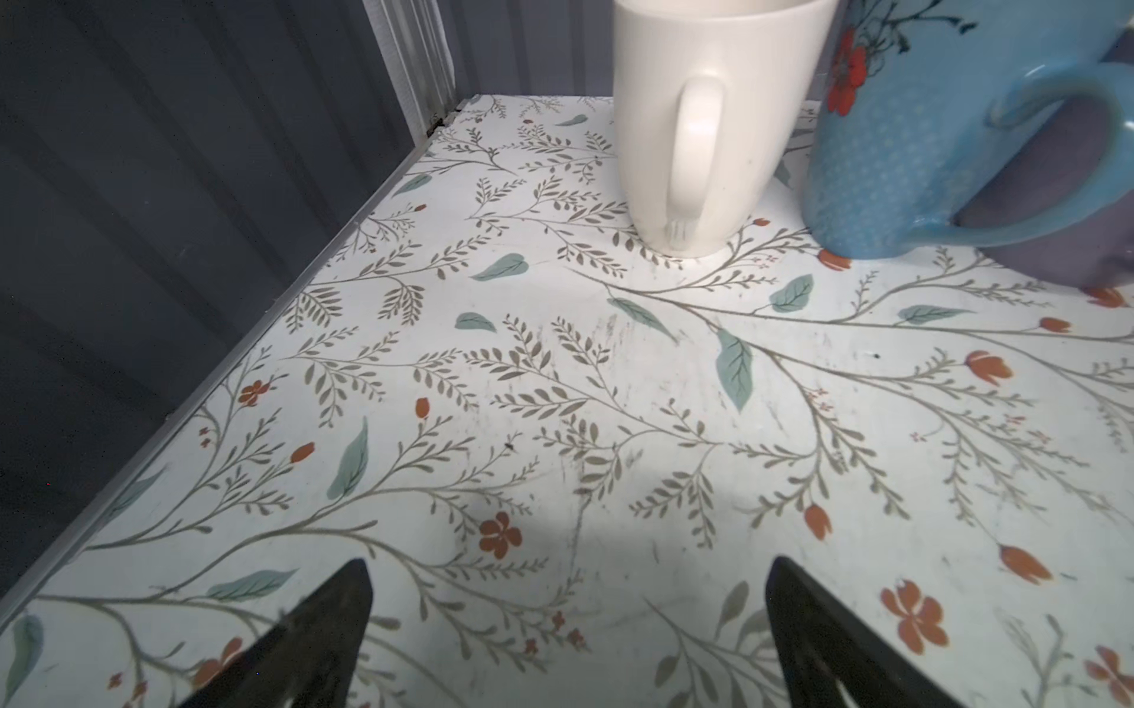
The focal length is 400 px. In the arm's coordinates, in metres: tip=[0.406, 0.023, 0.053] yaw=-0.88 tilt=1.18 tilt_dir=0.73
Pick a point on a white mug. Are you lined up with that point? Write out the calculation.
White mug: pixel (714, 62)
Spot straight below the gripper: (576, 616)
Error right in the image ~ 0.056 m
Error up in the image ~ 0.131 m
Image right, in the arm's axes = (cos(yaw), sin(yaw)) = (cos(-0.88), sin(-0.88)) = (0.637, -0.771)
Image up, in the arm's axes = (-sin(yaw), cos(yaw)) = (0.771, 0.637)
Move = error right * image right + error up * image up = 0.056 * (0.637, -0.771) + 0.131 * (0.771, 0.637) = (0.137, 0.040) m
Target = tip + move = (0.406, 0.023) + (0.137, 0.040) = (0.543, 0.063) m
Length of the move = sqrt(0.137**2 + 0.040**2) = 0.143 m
Lined up (within 0.02 m)? 0.143 >= 0.02, so no
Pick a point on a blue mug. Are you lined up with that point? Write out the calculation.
Blue mug: pixel (951, 75)
Spot straight below the gripper: (576, 616)
Error right in the image ~ 0.133 m
Error up in the image ~ 0.125 m
Image right, in the arm's axes = (cos(yaw), sin(yaw)) = (cos(-0.88), sin(-0.88)) = (0.637, -0.771)
Image up, in the arm's axes = (-sin(yaw), cos(yaw)) = (0.771, 0.637)
Move = error right * image right + error up * image up = 0.133 * (0.637, -0.771) + 0.125 * (0.771, 0.637) = (0.181, -0.023) m
Target = tip + move = (0.406, 0.023) + (0.181, -0.023) = (0.587, 0.000) m
Length of the move = sqrt(0.181**2 + (-0.023)**2) = 0.182 m
Lined up (within 0.02 m)? 0.182 >= 0.02, so no
